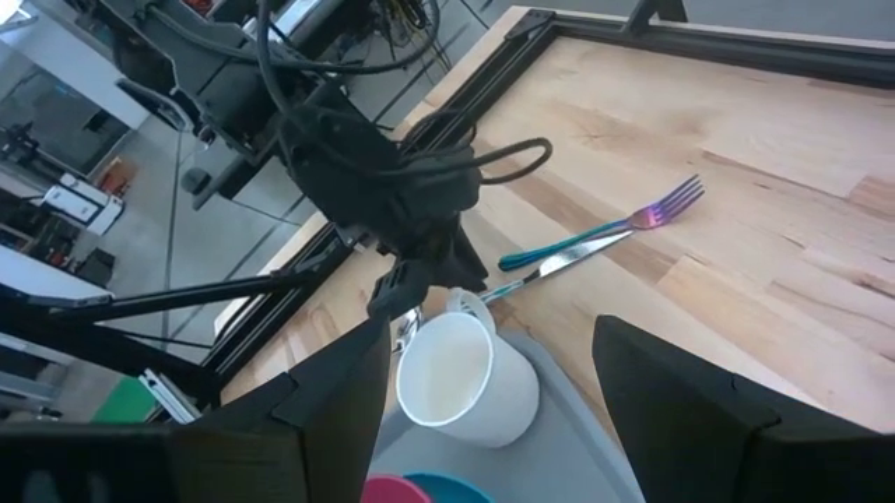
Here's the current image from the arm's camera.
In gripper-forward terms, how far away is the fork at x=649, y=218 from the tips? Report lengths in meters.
0.294 meters more.
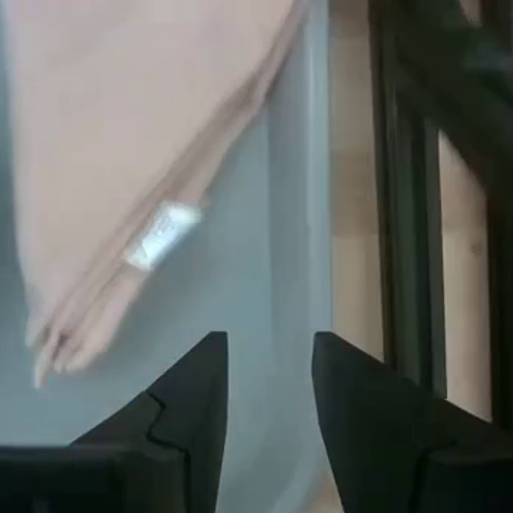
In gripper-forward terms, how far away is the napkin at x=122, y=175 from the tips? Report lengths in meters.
0.098 meters more.
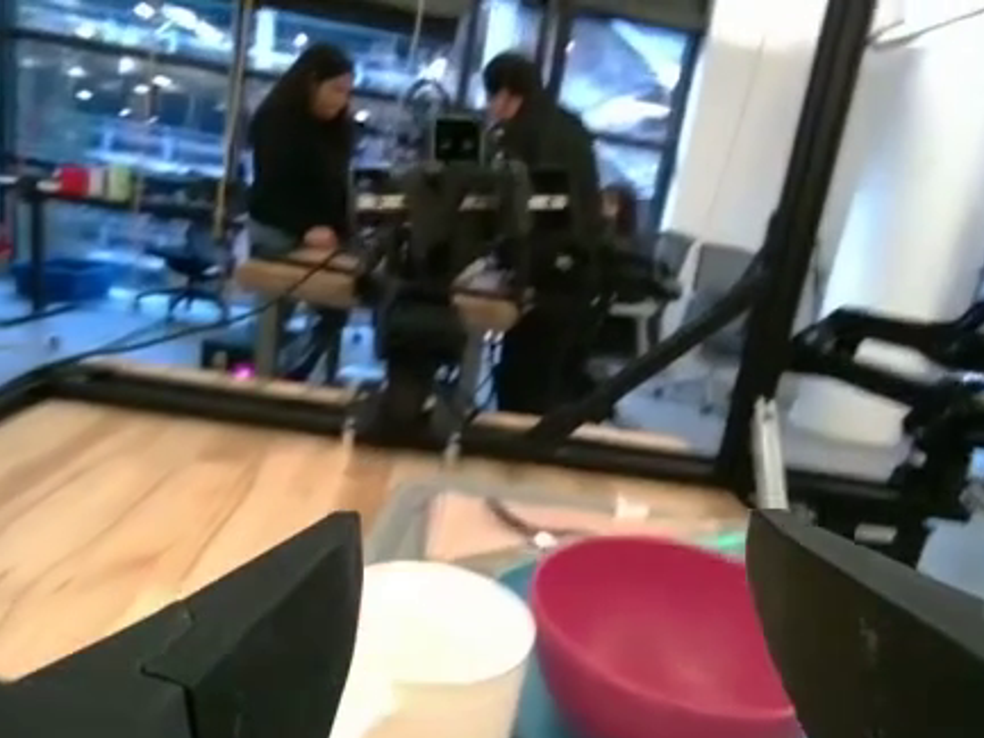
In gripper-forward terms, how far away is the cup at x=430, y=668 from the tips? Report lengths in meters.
0.137 meters more.
